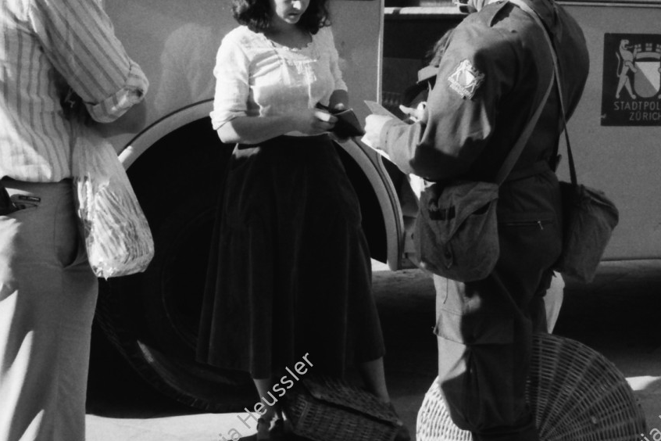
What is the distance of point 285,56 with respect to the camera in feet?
16.1

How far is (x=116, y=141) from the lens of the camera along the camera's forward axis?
17.2 feet

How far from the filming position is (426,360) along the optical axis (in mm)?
6573

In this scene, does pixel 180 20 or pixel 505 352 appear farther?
pixel 180 20

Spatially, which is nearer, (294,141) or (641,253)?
(294,141)

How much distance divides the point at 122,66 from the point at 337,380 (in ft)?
7.22

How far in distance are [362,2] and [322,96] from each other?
665 millimetres

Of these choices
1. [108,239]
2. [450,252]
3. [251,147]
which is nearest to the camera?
[108,239]

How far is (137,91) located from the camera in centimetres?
317

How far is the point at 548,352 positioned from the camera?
4240 millimetres

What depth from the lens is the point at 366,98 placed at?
18.2ft

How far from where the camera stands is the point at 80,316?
3295 millimetres

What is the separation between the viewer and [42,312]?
10.4 ft

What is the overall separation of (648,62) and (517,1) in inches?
86.1

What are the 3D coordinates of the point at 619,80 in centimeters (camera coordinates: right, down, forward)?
(115, -56, 590)

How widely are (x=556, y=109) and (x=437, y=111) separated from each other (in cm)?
39

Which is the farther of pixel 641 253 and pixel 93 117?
pixel 641 253

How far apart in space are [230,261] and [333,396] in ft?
1.90

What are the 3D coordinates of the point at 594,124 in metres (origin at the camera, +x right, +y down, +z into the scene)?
(1.04, -0.38, 5.87)

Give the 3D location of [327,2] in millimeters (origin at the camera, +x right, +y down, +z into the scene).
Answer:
(-9, -750, 5025)

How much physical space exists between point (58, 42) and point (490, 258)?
1.33 m

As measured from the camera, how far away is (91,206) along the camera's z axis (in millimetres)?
3161

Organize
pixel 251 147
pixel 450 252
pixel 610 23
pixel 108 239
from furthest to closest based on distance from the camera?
pixel 610 23, pixel 251 147, pixel 450 252, pixel 108 239
